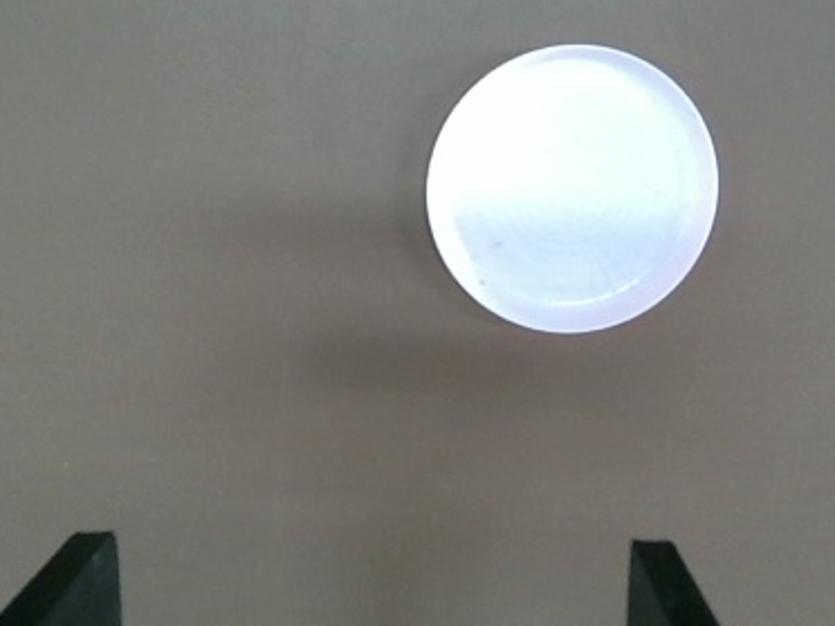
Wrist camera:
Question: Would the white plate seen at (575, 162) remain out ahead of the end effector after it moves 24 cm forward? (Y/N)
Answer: Y

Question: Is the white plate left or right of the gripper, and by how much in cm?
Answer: About 10.3 cm right.

